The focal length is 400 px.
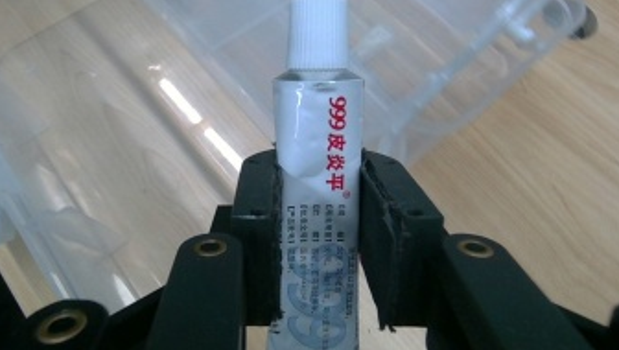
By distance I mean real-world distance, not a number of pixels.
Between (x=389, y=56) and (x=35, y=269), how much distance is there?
0.33 m

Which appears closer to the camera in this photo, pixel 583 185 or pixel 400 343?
pixel 400 343

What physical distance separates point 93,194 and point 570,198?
36.6 cm

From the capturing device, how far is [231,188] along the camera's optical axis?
0.30 m

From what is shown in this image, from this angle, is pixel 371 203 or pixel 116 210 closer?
pixel 371 203

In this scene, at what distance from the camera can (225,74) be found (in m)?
0.34

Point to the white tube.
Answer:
[319, 186]

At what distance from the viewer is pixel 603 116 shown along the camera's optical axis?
1.155 ft

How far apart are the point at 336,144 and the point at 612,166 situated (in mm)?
339

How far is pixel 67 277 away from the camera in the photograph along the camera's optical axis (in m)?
0.27

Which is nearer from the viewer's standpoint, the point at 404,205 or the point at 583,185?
the point at 404,205

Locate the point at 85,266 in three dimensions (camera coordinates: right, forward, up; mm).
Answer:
(-158, 275, -65)

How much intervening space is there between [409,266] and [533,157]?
305mm

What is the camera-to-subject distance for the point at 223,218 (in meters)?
0.09

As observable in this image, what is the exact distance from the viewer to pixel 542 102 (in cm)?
35.3

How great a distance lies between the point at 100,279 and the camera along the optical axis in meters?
0.27

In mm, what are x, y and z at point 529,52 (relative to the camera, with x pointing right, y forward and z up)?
(197, 367, 111)

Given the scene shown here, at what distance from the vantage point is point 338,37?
3.68 inches
